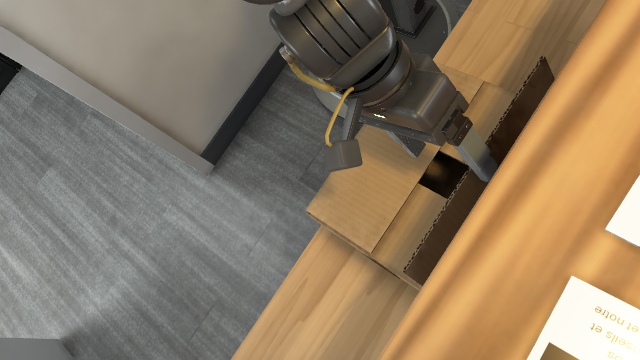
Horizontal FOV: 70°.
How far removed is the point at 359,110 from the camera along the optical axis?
1.284 feet

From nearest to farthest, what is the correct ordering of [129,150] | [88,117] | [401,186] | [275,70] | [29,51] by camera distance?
[401,186], [29,51], [275,70], [129,150], [88,117]

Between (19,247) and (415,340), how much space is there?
2395 mm

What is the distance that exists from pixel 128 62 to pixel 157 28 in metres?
0.14

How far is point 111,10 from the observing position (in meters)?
1.30

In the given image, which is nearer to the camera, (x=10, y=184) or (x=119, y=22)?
(x=119, y=22)

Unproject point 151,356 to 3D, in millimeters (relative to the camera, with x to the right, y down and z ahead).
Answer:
(-639, 669, 1735)

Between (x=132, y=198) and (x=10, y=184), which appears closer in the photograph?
(x=132, y=198)

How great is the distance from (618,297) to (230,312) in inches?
61.41

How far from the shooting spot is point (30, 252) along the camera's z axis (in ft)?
6.99

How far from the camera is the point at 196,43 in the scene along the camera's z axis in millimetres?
1575

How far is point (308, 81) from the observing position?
0.39m

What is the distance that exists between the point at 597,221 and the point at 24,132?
2.79 m

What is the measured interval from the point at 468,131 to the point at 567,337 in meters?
0.20

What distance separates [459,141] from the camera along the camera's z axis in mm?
404

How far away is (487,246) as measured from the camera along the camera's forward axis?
0.30 m

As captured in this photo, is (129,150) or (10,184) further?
(10,184)

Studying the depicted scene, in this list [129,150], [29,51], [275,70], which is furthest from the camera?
[129,150]

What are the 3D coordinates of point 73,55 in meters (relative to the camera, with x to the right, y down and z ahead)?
(-0.686, -0.346, 1.273)

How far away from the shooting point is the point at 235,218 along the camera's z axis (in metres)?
1.81

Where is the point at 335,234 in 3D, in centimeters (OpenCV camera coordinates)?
(2.2, 7.7, 64.8)

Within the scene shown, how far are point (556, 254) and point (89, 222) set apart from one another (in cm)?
214.6

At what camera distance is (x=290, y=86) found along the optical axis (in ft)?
6.34
